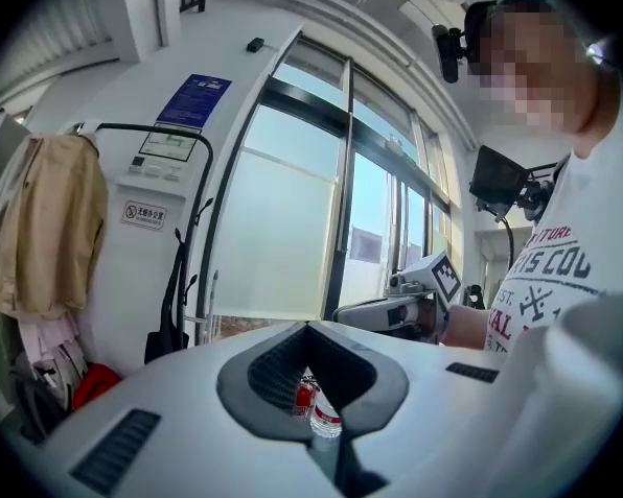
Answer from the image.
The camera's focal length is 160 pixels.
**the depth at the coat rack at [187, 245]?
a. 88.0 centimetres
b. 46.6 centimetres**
b.

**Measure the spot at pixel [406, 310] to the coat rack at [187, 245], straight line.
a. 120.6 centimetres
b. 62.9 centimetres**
b.

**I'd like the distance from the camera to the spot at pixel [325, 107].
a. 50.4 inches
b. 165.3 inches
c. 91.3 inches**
a.

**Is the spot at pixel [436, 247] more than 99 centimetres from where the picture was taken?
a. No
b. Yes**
b.

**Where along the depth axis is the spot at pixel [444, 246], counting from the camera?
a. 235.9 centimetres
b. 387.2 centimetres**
a.

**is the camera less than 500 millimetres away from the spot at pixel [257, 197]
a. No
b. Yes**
a.

